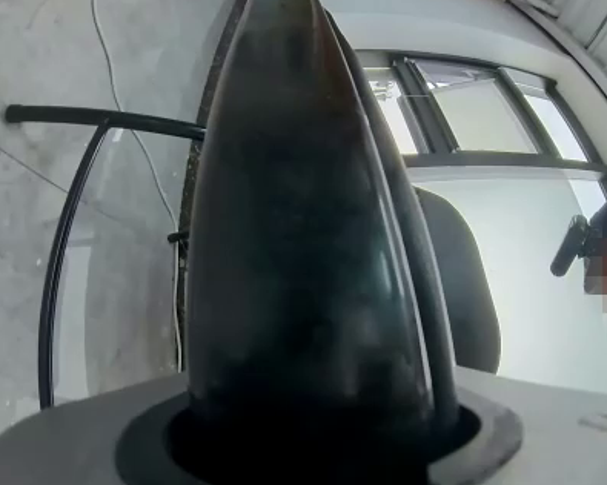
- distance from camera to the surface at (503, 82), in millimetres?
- roughly 1100 millimetres
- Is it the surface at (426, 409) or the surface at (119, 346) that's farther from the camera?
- the surface at (119, 346)
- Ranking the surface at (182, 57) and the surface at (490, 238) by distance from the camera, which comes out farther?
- the surface at (490, 238)
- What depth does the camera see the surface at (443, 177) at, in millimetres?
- roughly 950 millimetres
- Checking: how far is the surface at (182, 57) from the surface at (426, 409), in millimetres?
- roughly 969 millimetres
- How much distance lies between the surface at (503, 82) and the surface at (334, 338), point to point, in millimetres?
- roughly 2079 millimetres
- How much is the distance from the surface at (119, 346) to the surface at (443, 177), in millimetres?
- roughly 1260 millimetres
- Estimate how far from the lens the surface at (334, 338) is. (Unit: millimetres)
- roughly 65 millimetres
